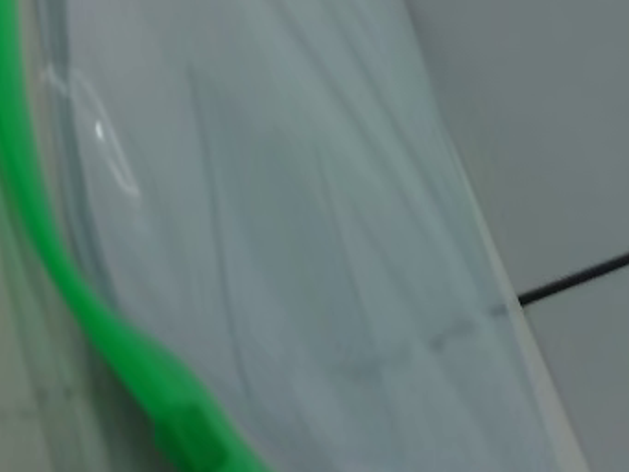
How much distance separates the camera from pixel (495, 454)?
Depth: 33.2 cm.
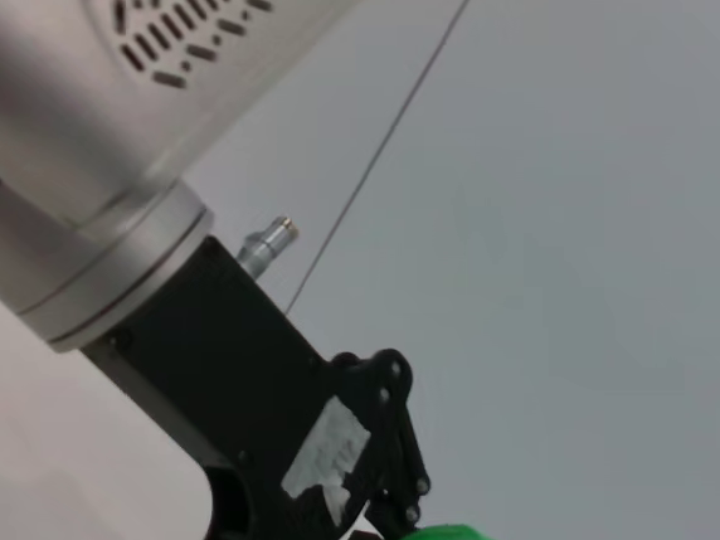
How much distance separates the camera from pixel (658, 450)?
Depth: 43.1 cm.
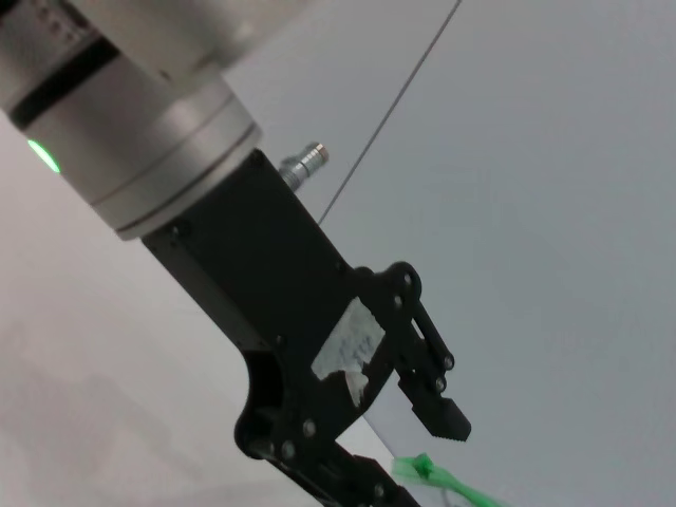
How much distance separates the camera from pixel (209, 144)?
Depth: 15.7 cm.
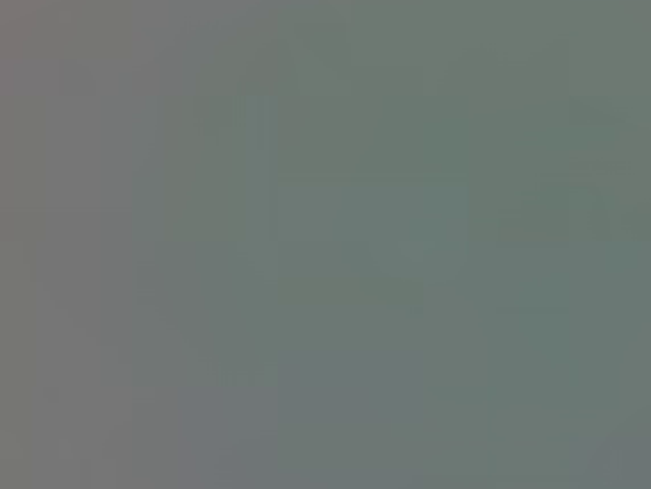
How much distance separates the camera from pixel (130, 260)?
Depth: 45.1 cm.
